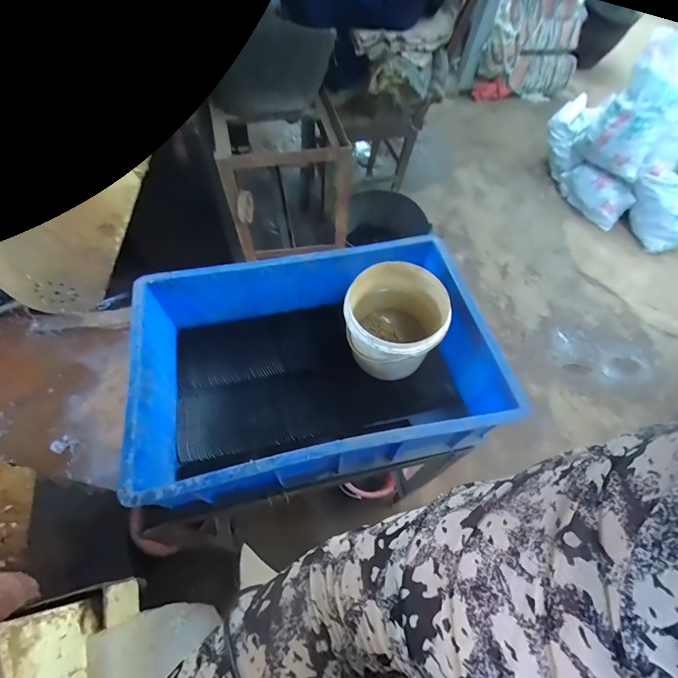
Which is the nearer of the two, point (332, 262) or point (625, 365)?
point (332, 262)

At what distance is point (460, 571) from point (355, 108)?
1719 millimetres

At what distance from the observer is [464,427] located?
468 mm

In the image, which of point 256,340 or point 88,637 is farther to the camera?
point 256,340

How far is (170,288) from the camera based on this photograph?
0.590m

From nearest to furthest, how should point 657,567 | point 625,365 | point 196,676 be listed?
point 657,567 → point 196,676 → point 625,365

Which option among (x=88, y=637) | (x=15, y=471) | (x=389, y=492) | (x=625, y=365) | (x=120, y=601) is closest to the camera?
(x=88, y=637)

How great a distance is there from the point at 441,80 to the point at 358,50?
0.324m

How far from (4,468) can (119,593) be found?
33.3cm

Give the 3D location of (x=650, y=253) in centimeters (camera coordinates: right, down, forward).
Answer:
(181.9, -49.7, 207.8)

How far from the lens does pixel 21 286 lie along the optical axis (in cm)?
108.4

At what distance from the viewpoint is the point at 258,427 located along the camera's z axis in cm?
58.5

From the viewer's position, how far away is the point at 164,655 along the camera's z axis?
1.279 ft

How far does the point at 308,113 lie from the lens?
1.213 meters

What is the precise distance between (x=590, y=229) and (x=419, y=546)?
2.471 metres

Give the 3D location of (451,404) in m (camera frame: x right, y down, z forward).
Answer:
(0.195, 0.113, 0.617)

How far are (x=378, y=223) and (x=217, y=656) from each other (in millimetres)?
1563

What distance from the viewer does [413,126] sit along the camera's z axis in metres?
1.524

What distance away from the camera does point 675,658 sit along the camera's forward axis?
0.099 meters

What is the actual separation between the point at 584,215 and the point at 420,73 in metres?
1.465

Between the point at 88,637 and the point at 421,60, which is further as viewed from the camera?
the point at 421,60

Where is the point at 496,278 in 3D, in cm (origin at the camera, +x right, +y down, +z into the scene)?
(76.7, -29.3, 172.6)

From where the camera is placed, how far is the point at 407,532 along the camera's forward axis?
190mm
